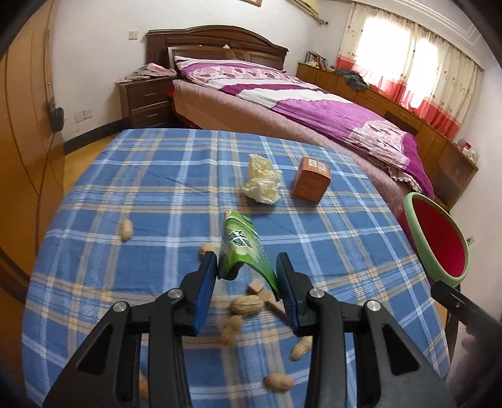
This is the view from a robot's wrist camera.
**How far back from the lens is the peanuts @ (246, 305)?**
Estimated at 5.9 inches.

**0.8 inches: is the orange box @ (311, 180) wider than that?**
yes

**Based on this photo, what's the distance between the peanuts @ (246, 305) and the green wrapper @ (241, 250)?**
That's roughly 3.1 inches.

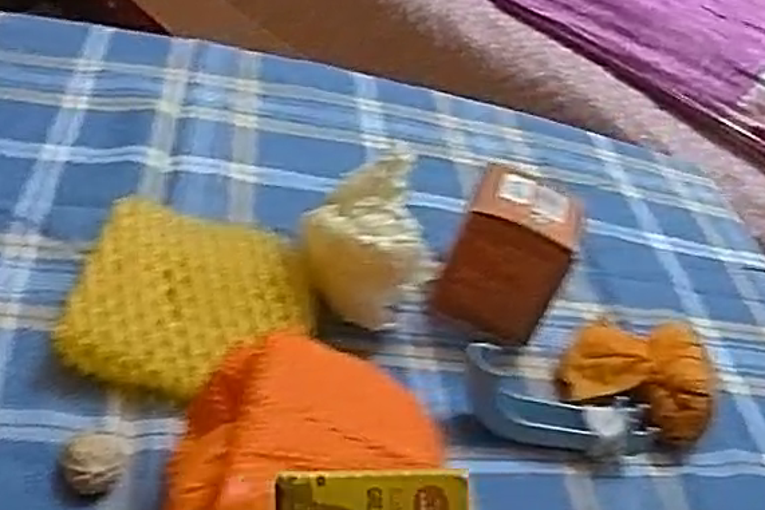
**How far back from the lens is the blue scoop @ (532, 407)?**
Estimated at 11.4 inches.

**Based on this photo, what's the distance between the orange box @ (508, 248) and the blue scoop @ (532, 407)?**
That's roughly 2.3 inches.

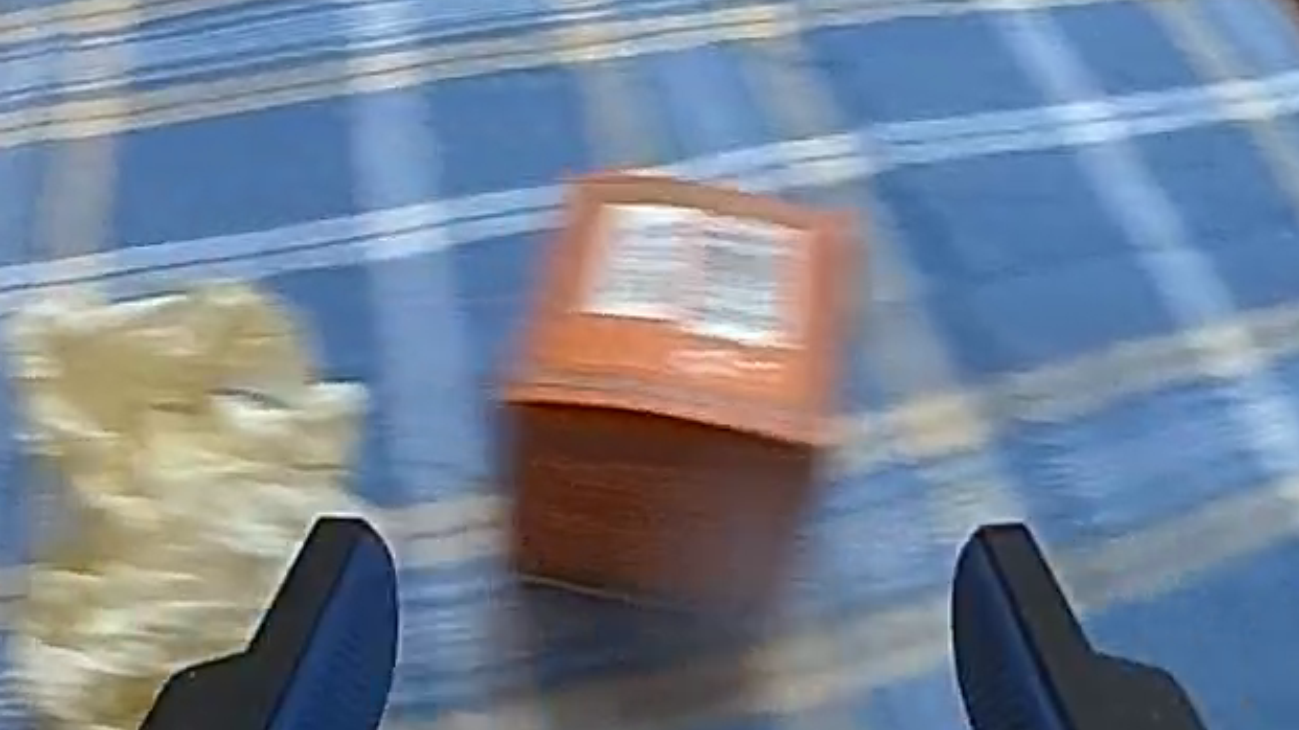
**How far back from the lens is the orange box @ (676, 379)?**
Estimated at 6.5 inches.

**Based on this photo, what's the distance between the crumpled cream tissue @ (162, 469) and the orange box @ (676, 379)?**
That's roughly 2.8 inches.

